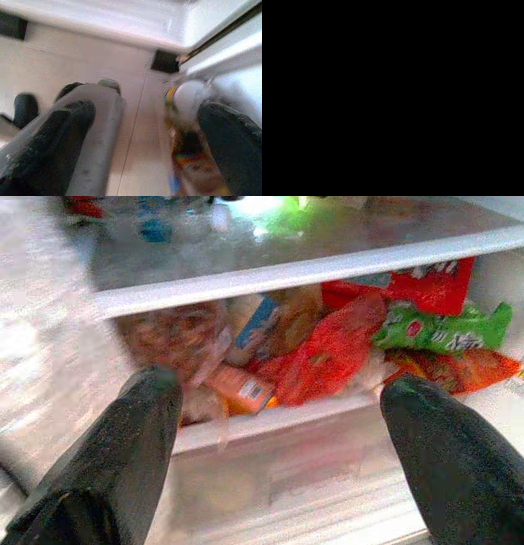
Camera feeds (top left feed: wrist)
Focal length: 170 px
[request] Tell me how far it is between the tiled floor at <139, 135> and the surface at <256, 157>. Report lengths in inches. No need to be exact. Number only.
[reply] 21
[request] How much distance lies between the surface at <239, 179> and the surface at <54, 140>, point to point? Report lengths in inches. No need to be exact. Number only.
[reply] 3
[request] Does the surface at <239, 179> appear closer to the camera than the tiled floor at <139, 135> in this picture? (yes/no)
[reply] Yes.
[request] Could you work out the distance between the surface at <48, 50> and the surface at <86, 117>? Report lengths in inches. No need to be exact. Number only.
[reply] 22
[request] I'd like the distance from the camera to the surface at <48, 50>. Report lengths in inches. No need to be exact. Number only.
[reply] 22
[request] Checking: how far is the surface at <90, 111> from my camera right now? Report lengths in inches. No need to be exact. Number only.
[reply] 4
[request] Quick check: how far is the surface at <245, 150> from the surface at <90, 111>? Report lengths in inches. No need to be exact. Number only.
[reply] 3
